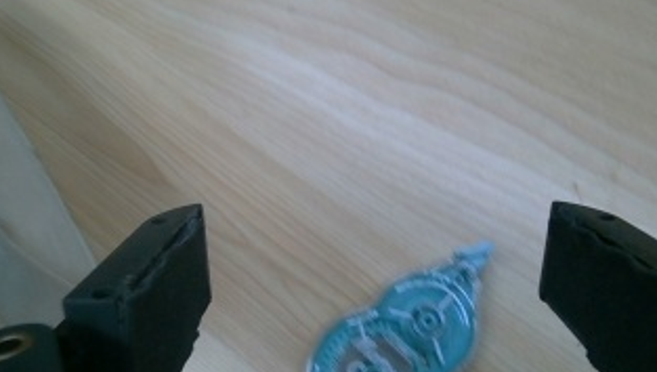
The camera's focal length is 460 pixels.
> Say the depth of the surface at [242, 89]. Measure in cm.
22.9 cm
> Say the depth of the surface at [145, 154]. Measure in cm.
21.9 cm
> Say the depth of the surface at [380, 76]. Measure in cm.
22.5 cm
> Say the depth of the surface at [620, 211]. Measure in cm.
19.0 cm
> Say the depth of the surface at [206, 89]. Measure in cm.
23.1 cm
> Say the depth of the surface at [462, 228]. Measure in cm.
19.3 cm
